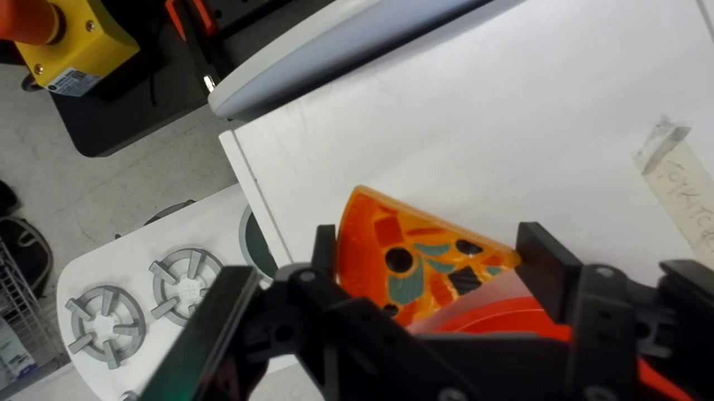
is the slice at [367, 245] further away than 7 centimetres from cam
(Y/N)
Y
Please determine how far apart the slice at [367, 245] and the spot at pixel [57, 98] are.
35.5 centimetres
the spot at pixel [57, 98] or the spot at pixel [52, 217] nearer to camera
the spot at pixel [57, 98]
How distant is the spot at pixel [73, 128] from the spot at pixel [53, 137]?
105.1 centimetres
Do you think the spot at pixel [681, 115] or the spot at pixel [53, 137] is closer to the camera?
the spot at pixel [681, 115]
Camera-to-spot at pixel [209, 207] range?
65.4 centimetres
